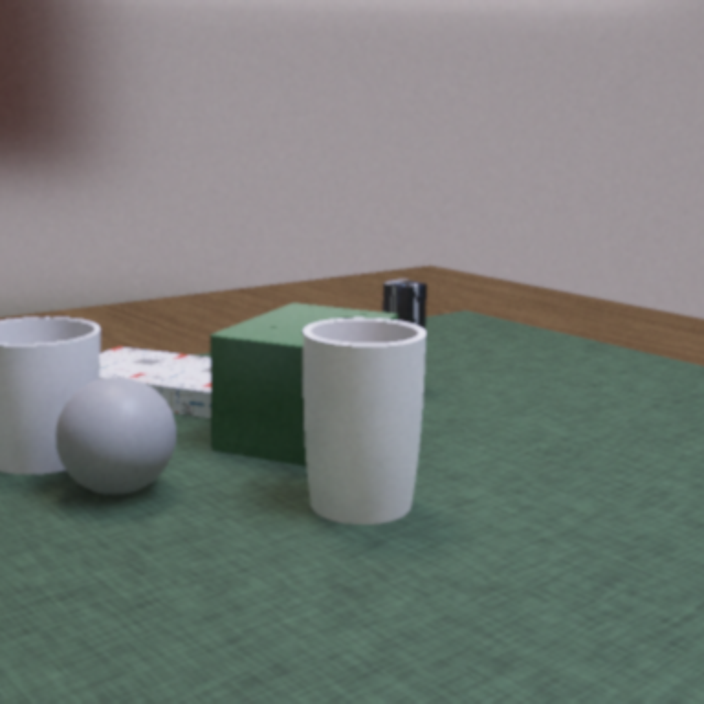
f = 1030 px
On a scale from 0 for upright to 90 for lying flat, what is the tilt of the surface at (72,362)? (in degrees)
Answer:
1
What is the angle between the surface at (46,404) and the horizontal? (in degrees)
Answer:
87
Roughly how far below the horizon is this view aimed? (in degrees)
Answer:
14
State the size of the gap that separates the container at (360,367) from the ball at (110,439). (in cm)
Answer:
8
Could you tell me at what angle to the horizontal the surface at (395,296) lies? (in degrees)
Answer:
89
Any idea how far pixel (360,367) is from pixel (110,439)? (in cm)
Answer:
14
